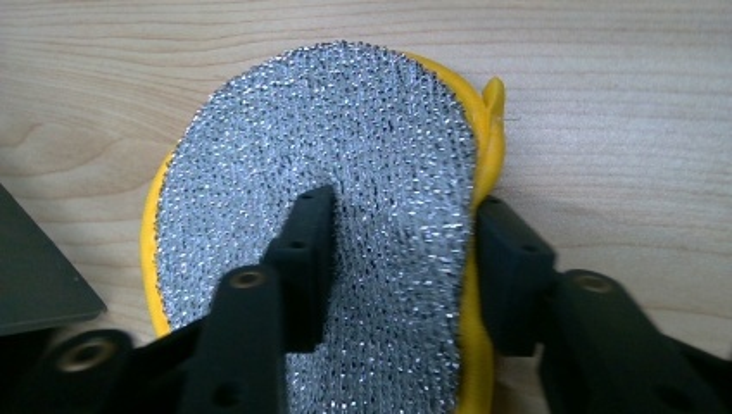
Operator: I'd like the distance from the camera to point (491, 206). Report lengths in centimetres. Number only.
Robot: 8.3
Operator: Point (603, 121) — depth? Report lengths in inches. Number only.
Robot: 4.2
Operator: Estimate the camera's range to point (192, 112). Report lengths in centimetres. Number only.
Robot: 15.0
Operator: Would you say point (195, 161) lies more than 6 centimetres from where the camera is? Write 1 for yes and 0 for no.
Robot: 1
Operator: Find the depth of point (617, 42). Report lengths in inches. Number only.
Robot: 4.2
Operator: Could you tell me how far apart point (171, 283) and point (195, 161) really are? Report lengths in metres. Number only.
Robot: 0.036
